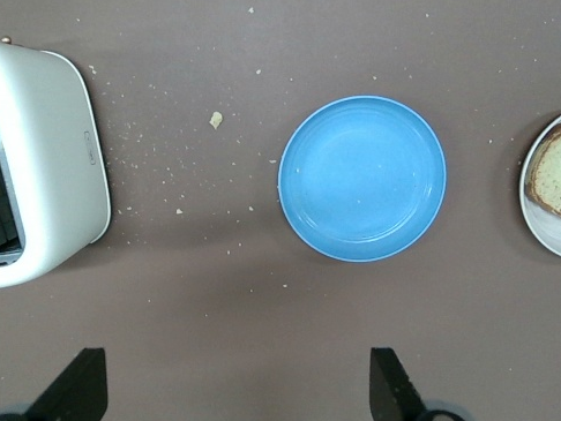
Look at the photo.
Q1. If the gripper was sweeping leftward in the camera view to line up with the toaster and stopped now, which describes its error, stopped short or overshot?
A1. Stopped short

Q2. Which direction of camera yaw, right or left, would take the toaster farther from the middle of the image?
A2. Right

